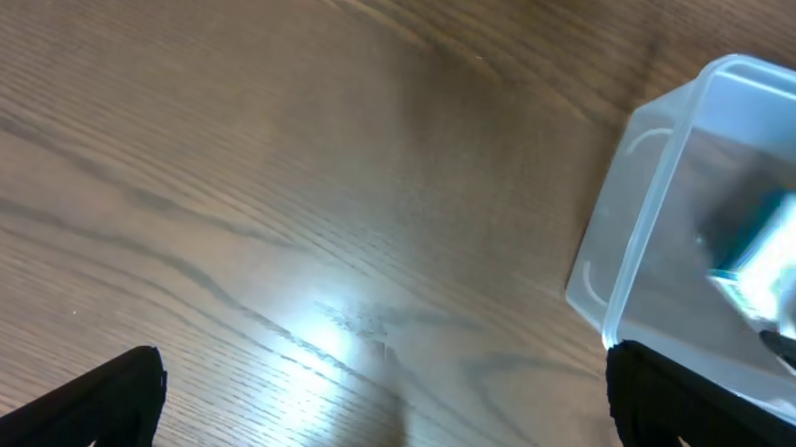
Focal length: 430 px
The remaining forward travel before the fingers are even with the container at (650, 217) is 0.143 m.
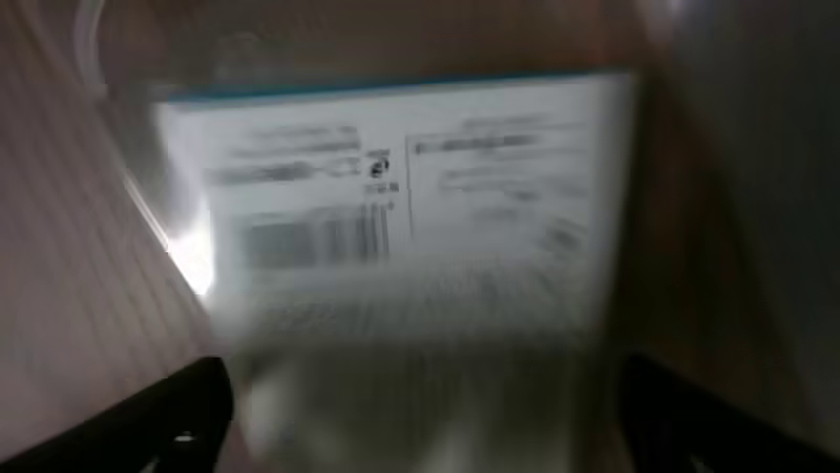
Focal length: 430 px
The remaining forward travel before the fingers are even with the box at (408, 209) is 0.053 m.
